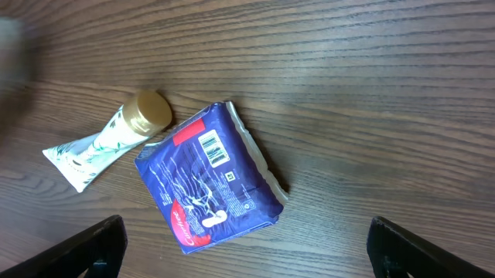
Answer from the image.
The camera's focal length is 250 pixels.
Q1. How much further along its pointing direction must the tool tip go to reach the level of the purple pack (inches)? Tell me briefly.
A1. Still 5.0 inches.

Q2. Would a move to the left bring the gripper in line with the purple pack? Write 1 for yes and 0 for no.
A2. 1

